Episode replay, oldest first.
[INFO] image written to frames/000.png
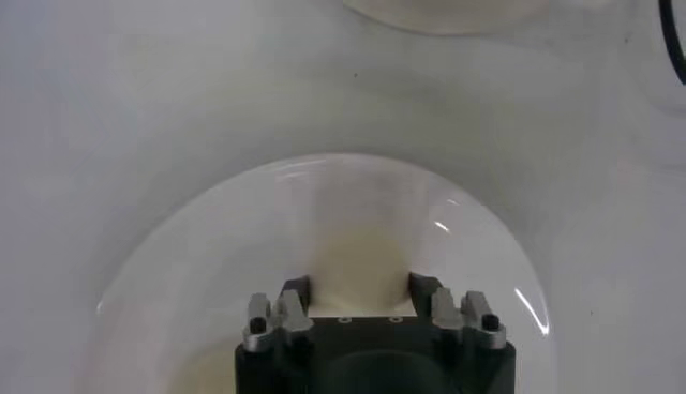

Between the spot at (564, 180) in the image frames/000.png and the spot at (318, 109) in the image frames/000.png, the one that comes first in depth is the spot at (318, 109) in the image frames/000.png.
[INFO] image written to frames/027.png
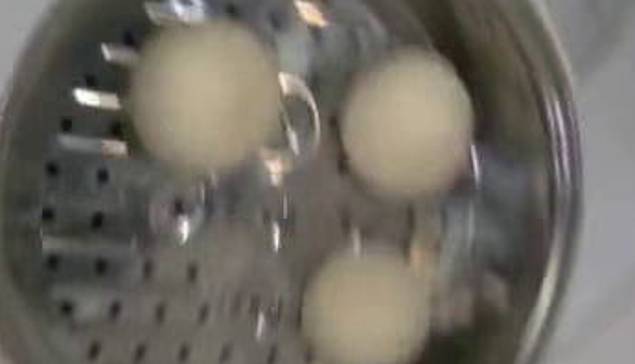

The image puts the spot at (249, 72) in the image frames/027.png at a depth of 27.6 cm.
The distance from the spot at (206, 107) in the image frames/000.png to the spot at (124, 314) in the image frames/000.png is 14.2 cm.
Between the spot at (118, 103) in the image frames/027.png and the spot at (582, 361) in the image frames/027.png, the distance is 52.2 cm.
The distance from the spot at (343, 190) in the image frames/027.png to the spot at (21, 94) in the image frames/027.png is 17.5 cm.
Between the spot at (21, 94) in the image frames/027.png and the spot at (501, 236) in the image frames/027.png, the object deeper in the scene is the spot at (501, 236) in the image frames/027.png.
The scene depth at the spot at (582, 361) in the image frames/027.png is 61.5 cm.
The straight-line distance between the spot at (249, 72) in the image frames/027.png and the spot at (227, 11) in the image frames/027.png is 5.3 cm.
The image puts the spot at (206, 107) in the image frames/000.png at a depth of 23.2 cm.
